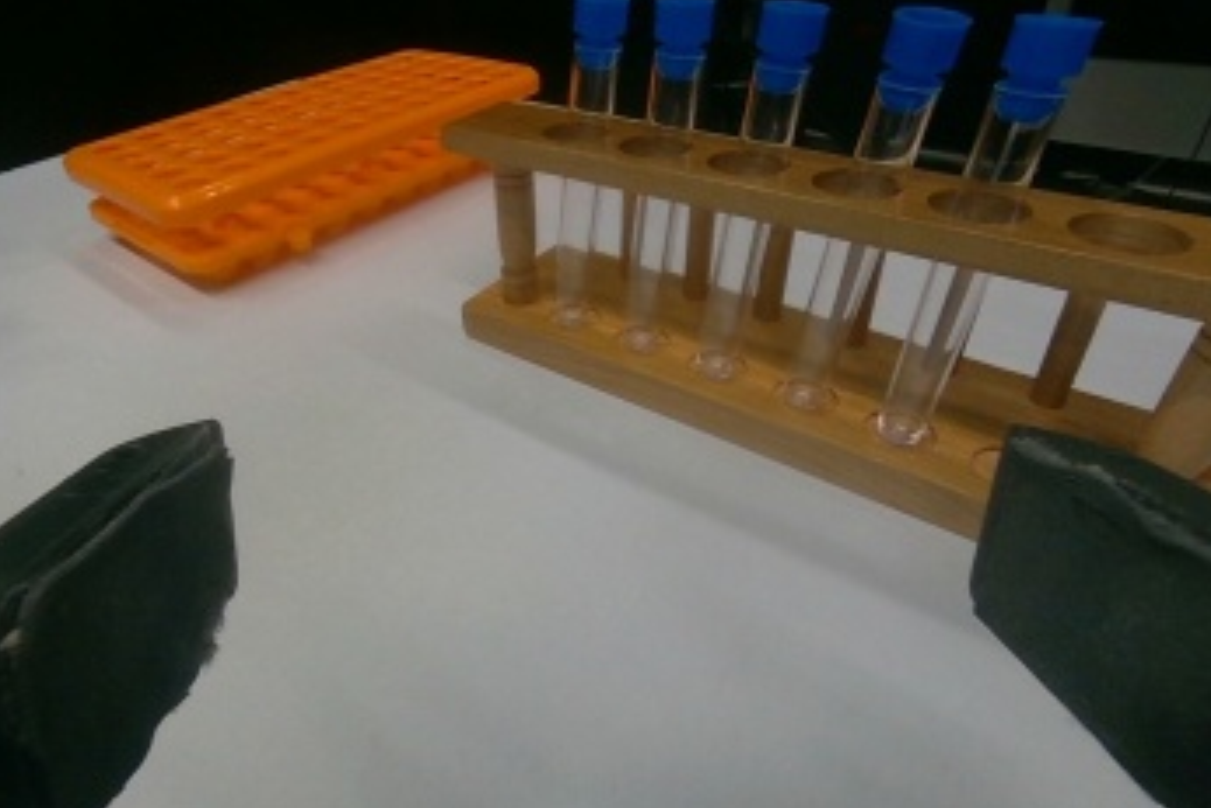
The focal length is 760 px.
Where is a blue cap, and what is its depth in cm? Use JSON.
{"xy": [789, 33], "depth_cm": 18.9}
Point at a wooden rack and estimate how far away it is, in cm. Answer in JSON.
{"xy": [1149, 260], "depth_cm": 15.7}
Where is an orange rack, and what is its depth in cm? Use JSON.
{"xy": [260, 173], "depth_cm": 34.7}
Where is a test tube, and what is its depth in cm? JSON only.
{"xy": [1048, 50], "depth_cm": 16.2}
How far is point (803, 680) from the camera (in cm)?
18.1
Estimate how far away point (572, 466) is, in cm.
24.5
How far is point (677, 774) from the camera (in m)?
0.165
